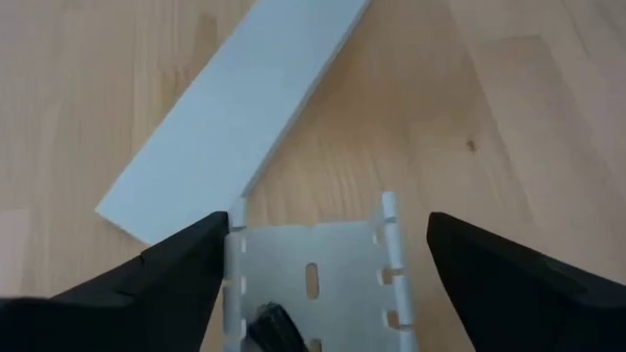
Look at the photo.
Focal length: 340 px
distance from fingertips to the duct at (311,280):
3 centimeters
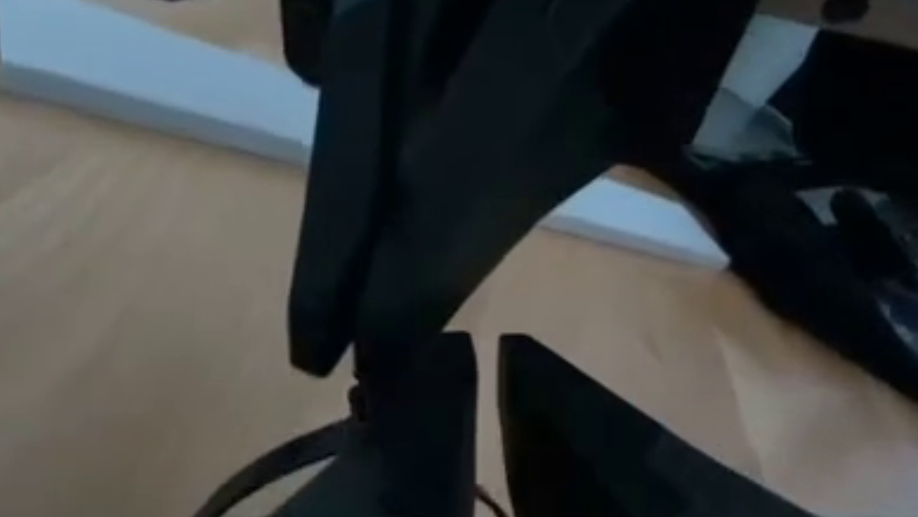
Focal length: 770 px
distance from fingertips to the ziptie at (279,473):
6 centimeters
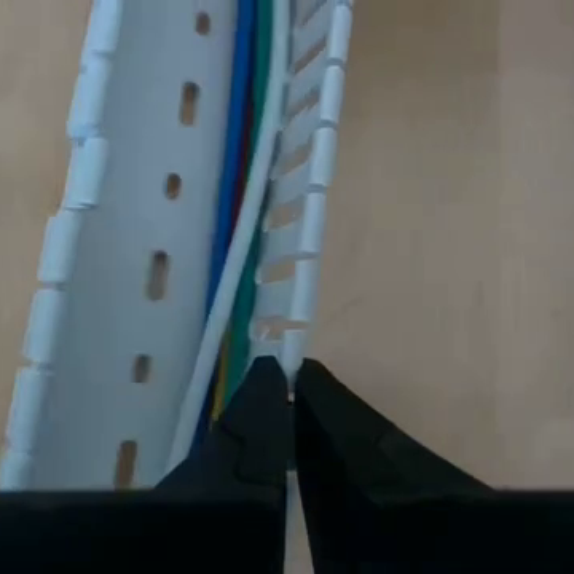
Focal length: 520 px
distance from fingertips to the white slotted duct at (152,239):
6 centimeters
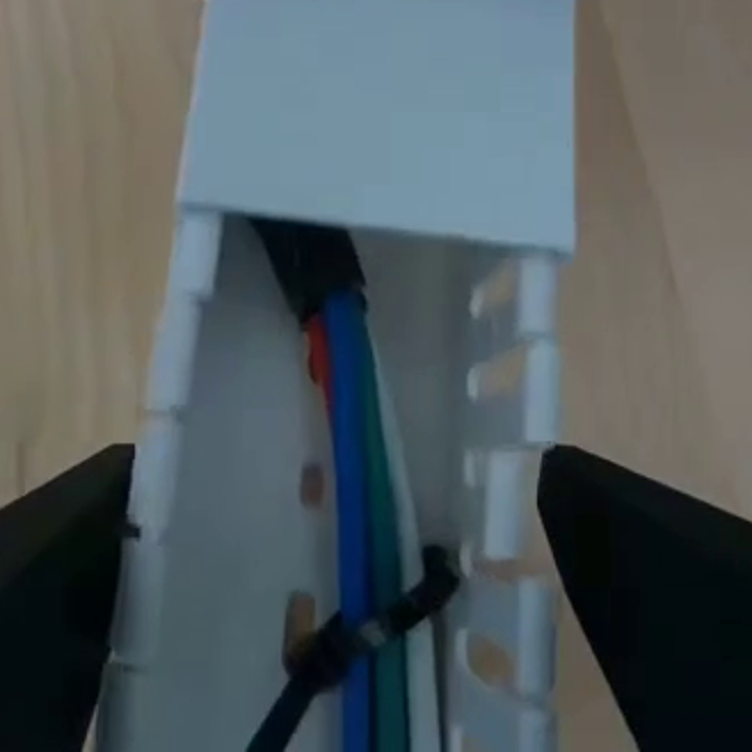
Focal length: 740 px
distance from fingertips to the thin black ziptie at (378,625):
3 centimeters
